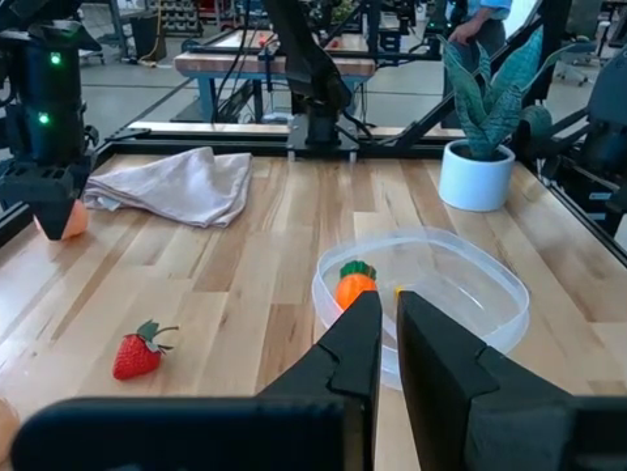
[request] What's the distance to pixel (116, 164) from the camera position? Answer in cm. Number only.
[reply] 72.6
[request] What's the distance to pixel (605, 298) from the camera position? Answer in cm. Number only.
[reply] 40.0
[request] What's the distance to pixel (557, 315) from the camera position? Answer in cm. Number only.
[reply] 38.3
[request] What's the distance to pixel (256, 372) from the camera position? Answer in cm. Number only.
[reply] 34.4
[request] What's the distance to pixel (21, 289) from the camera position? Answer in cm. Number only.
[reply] 44.6
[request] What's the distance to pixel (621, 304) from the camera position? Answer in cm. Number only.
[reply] 39.1
